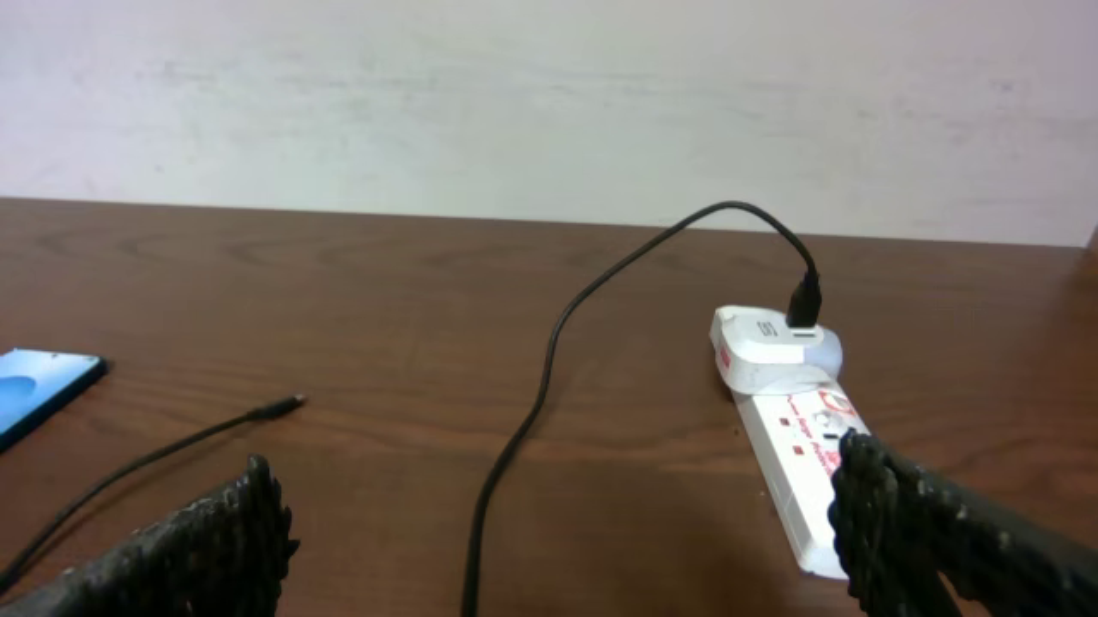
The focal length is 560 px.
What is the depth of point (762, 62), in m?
0.529
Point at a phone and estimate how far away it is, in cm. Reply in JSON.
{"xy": [47, 377], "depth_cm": 35.8}
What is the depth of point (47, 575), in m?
0.254
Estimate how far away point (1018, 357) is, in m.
0.419
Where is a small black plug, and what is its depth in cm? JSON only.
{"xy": [807, 300], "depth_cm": 33.3}
